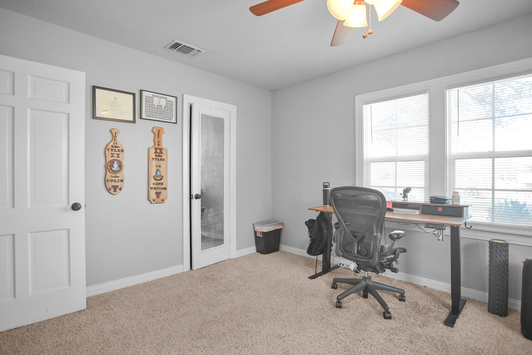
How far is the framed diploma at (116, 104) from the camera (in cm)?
250.4
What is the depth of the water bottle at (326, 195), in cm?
293.0
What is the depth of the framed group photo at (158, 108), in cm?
278.5
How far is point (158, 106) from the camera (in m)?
2.77
